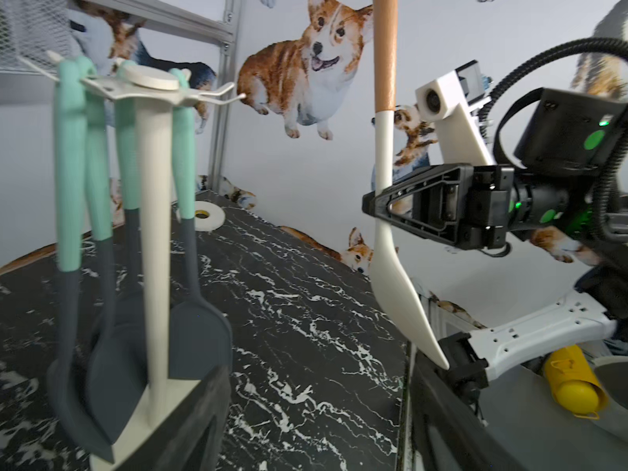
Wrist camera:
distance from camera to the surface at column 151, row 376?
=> It's about 27.8 cm away.
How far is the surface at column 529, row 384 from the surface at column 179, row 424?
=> 83.7 cm or so.
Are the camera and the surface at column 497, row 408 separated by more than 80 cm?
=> no
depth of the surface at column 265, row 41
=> Close to 67.2 cm.
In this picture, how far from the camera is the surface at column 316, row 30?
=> 61.9 cm from the camera.
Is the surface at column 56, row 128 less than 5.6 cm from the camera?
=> no
